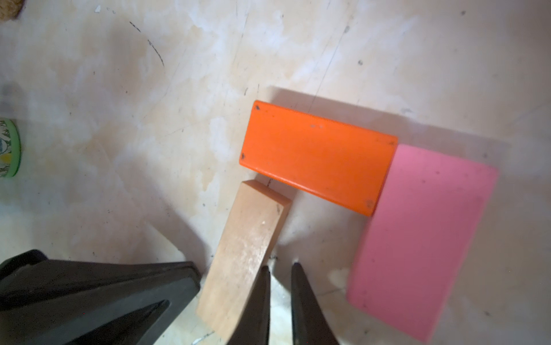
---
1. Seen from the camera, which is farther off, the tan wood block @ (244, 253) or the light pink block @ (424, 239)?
The tan wood block.
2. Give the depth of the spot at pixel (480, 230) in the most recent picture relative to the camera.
Approx. 2.8in.
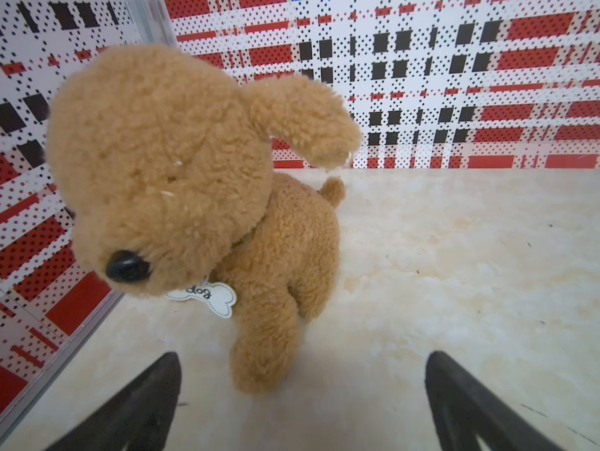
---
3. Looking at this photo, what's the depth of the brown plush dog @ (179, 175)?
Approx. 4.5in.
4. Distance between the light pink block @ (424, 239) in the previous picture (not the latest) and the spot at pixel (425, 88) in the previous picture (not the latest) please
Approx. 2.1in.
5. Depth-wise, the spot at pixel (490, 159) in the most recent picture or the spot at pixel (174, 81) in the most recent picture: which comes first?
The spot at pixel (174, 81) in the most recent picture.
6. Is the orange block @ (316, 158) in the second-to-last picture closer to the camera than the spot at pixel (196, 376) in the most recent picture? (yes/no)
Yes.
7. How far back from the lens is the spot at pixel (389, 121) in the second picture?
Approx. 16.5in.
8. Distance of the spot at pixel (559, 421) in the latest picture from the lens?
Approx. 6.3in.
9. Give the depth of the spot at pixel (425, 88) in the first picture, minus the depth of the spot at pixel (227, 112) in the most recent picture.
-1.9in.
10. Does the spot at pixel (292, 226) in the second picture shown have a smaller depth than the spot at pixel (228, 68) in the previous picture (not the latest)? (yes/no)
No.
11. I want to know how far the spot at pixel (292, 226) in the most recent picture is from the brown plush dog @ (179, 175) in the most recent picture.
Approx. 3.7in.
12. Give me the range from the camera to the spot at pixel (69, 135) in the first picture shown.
Approx. 6.7in.
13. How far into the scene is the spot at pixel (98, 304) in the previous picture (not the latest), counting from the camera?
Approx. 3.4in.
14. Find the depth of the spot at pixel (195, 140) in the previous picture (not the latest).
Approx. 4.7in.
